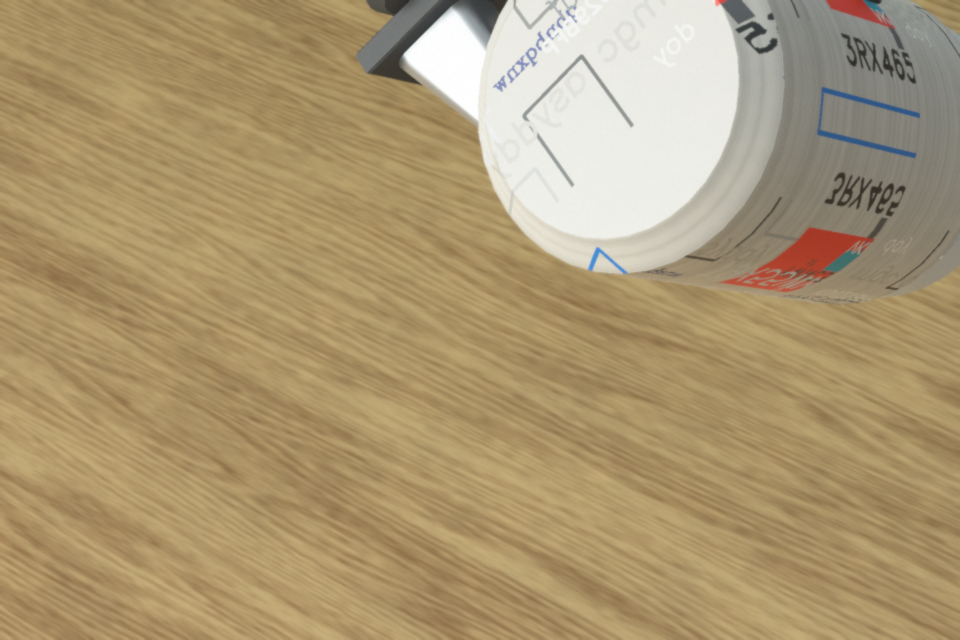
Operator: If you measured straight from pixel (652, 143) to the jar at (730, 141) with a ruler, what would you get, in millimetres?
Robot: 16 millimeters
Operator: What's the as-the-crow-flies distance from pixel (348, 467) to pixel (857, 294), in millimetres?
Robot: 1160 millimeters
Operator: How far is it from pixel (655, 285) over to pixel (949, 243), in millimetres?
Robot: 1143 millimeters
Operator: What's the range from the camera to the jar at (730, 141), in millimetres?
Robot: 533 millimeters
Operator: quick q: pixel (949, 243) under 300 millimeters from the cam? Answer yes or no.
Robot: No
